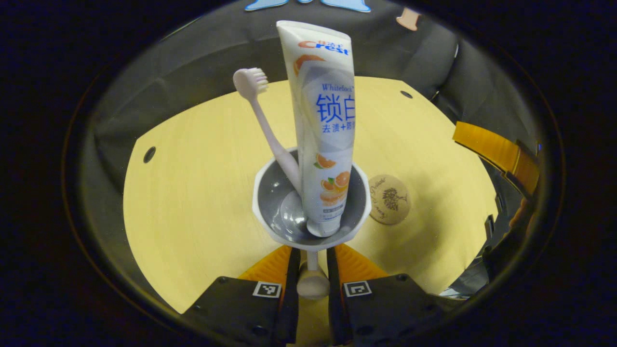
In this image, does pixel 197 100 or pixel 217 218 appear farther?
pixel 197 100

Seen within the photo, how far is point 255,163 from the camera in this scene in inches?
11.02

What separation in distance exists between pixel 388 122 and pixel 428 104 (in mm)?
362

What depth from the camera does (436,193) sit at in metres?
0.269

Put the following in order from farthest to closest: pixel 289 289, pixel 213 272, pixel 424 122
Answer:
1. pixel 424 122
2. pixel 213 272
3. pixel 289 289

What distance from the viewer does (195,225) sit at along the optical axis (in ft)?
0.711

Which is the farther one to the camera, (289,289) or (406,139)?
(406,139)

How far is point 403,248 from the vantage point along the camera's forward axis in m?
0.217

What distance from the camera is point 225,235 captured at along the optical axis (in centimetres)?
21.7

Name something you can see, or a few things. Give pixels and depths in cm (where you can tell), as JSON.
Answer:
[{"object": "white cup", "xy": [260, 203]}, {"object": "pale pink toothbrush", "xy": [270, 137]}, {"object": "light wooden table", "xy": [193, 193], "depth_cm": 24.3}, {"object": "upright toothpaste tube", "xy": [328, 120]}, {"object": "round wooden coaster", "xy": [391, 200], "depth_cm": 25.8}]

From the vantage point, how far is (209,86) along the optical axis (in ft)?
1.162

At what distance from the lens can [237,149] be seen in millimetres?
291

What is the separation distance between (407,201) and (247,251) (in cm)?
31.1

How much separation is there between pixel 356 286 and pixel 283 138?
0.305m

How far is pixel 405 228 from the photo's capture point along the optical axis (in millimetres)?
235

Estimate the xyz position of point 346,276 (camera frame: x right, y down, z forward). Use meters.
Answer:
(0.024, 0.073, 0.077)

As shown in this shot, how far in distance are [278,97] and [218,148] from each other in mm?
231

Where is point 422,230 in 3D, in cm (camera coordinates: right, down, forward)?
(23.0, 12.3, 23.2)
